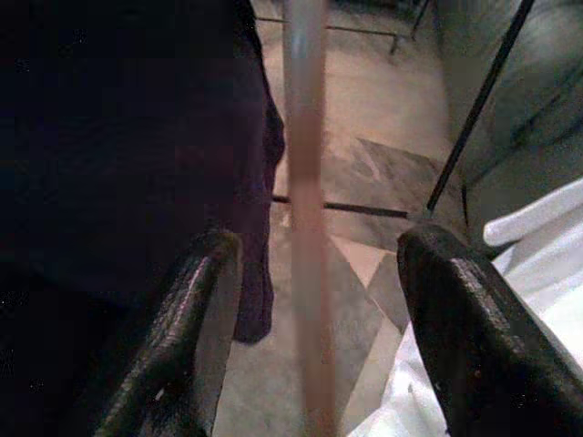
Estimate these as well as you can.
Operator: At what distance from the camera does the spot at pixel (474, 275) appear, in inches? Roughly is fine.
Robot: 3in
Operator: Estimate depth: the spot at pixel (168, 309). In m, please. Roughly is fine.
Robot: 0.06m
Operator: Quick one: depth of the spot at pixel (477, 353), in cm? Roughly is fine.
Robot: 6cm
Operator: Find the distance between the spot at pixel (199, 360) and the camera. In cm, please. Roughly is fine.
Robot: 6cm
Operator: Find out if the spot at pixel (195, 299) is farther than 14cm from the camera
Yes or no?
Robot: no
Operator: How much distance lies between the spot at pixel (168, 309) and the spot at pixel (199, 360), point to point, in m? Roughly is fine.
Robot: 0.01m
